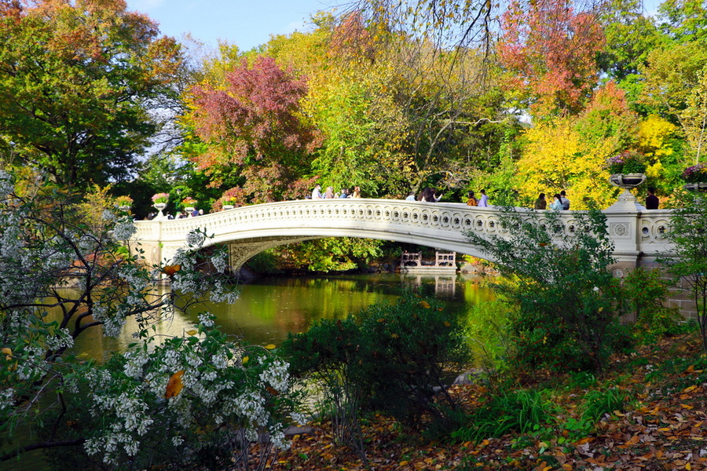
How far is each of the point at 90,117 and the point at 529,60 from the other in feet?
52.8

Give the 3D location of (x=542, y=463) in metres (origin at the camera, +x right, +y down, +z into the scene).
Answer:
(1.33, 1.61, 4.08)

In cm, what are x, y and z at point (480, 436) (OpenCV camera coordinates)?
(113, 179, 512)

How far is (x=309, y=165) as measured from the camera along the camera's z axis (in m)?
22.7

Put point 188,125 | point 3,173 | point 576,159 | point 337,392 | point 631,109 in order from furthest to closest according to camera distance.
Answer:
point 188,125 → point 631,109 → point 576,159 → point 337,392 → point 3,173

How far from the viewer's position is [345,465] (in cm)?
526

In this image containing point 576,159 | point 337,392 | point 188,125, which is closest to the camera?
point 337,392

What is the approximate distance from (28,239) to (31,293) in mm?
479

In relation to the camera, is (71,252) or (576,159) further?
(576,159)

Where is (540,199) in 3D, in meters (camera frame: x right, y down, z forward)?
(3.84, -0.73, 11.84)

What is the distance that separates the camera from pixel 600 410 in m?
4.75

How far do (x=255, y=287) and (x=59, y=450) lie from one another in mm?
16663

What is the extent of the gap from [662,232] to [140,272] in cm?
772

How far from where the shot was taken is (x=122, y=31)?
2339 centimetres

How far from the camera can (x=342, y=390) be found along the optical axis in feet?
19.9

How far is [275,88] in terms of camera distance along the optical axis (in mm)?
19984

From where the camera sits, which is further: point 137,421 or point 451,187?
point 451,187

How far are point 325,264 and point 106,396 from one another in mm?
19580

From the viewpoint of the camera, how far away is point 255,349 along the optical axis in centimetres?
381

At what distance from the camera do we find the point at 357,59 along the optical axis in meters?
5.61

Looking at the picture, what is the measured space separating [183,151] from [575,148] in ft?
53.2

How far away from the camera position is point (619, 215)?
30.2ft
